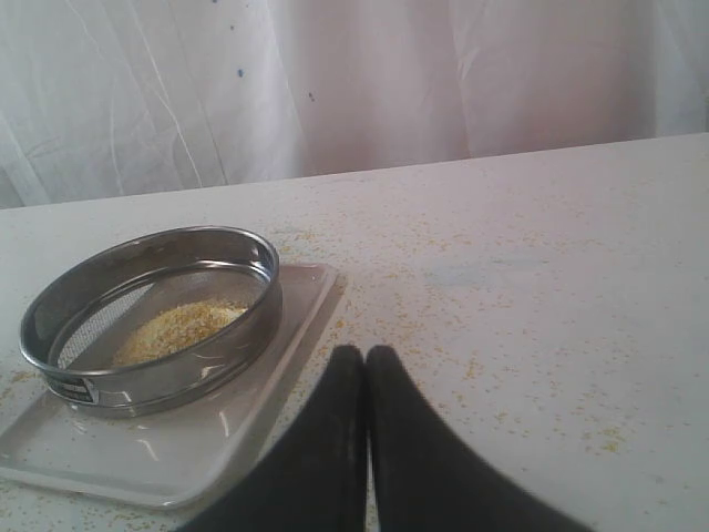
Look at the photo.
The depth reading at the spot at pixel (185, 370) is 378 mm.
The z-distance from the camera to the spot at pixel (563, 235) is 508 mm.
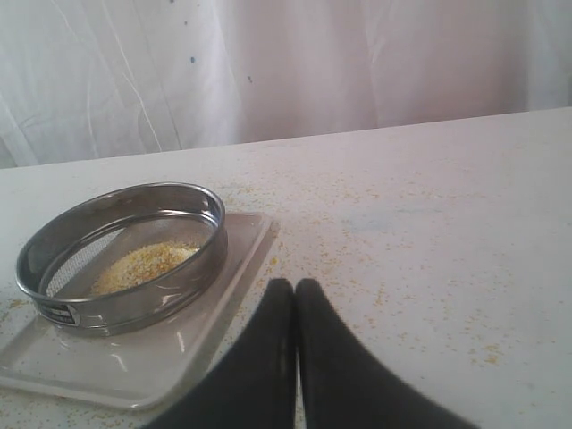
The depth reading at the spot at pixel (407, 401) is 63 mm.
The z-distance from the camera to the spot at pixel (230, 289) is 419 mm.
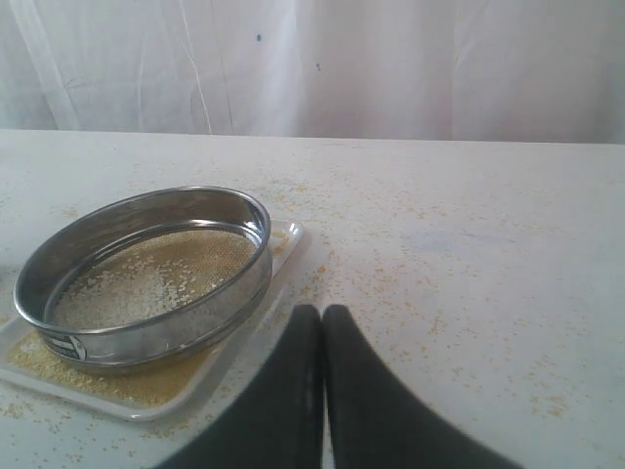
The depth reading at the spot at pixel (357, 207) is 549 mm.
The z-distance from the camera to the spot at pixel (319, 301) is 409 mm.
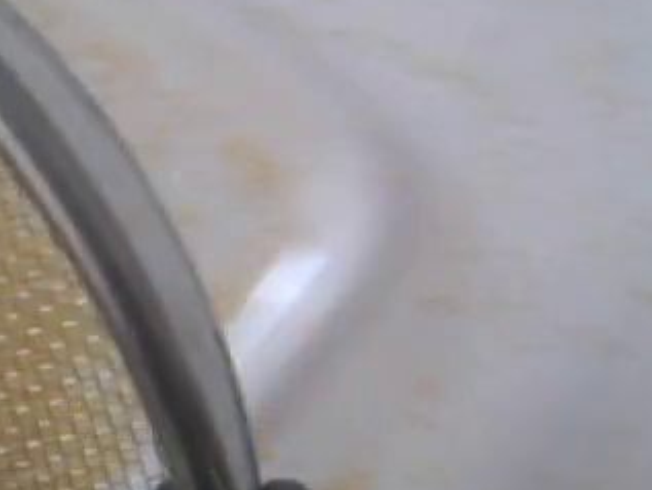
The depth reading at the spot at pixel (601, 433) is 223 mm.
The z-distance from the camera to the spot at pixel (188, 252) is 215 mm.
